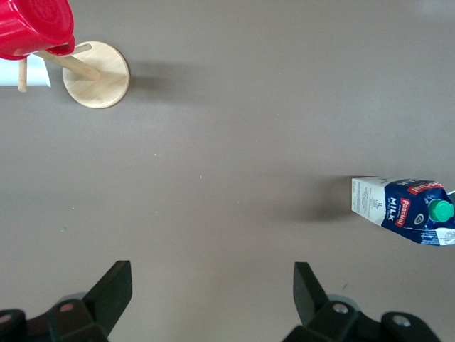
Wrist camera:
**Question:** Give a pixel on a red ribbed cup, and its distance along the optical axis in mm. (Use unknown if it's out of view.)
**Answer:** (35, 24), 255mm

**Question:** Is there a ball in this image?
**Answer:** No.

